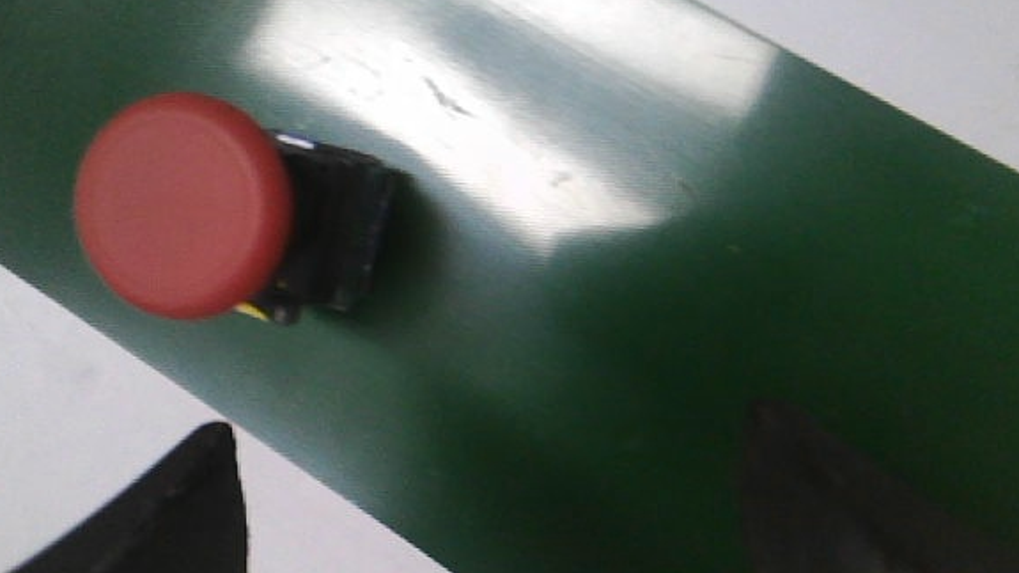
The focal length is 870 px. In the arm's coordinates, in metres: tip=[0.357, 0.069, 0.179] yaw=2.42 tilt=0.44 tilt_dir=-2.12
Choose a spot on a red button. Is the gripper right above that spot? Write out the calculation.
Red button: at (181, 196)
Spot straight below the gripper: (534, 405)
Error right in the image ≈ -0.054 m
Error up in the image ≈ 0.043 m
Image right, in the arm's axes = (cos(yaw), sin(yaw)) = (cos(2.42), sin(2.42)) = (-0.751, 0.661)
Image up, in the arm's axes = (-sin(yaw), cos(yaw)) = (-0.661, -0.751)
Move = error right * image right + error up * image up = -0.054 * (-0.751, 0.661) + 0.043 * (-0.661, -0.751) = (0.012, -0.068) m
New position = tip + move = (0.357, 0.069) + (0.012, -0.068) = (0.369, 0.001) m
Length of the move = sqrt(0.012^2 + (-0.068)^2) = 0.069 m
Lined up (within 0.02 m)? 0.069 >= 0.02, so no
